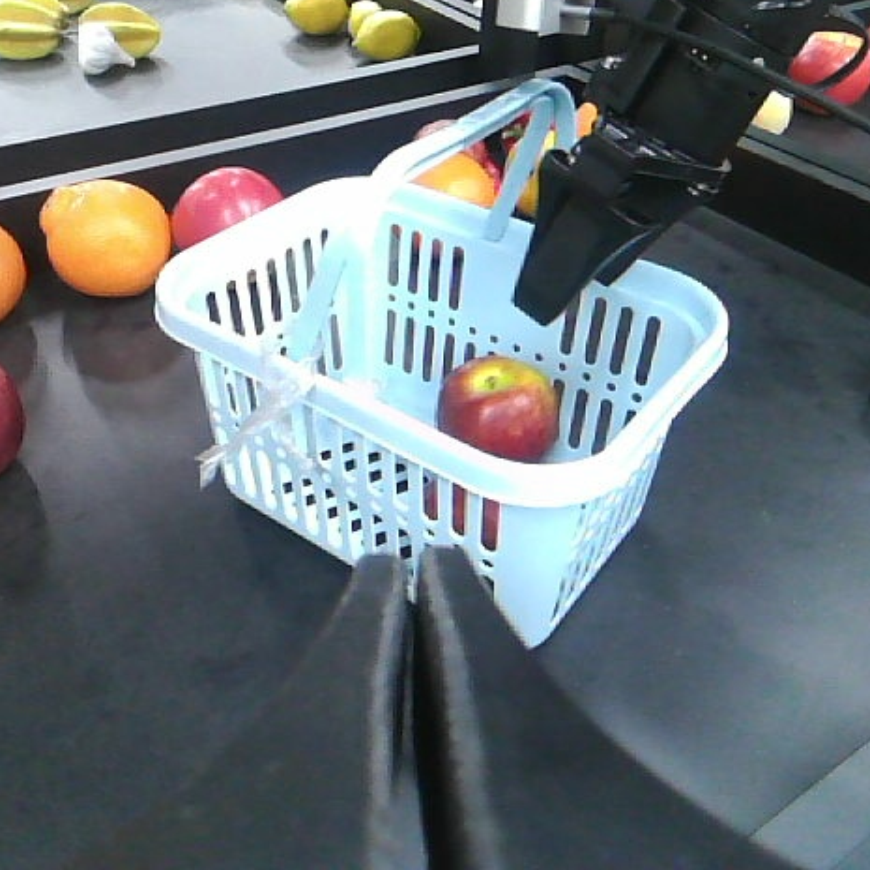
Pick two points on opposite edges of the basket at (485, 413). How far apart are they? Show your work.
Real size ≈ 28.9 cm
Endpoints: (318, 184), (598, 568)
Apparent size = √((598 − 318)² + (568 − 184)²) = 475 px
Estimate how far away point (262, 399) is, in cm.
43.4
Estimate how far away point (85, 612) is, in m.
0.507
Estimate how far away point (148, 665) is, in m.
0.480
